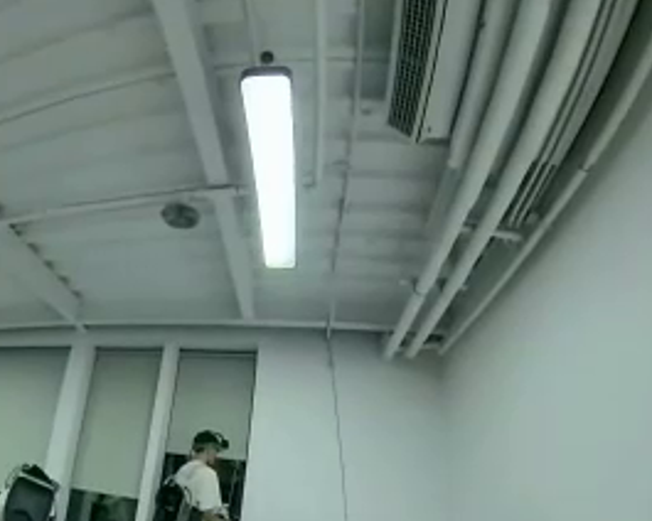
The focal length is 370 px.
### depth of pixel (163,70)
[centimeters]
175 centimeters

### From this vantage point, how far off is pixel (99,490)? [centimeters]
247 centimeters

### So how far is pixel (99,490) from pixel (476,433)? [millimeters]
3207 millimeters

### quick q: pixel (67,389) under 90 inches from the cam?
no

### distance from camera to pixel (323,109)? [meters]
1.78 meters

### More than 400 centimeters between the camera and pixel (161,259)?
no

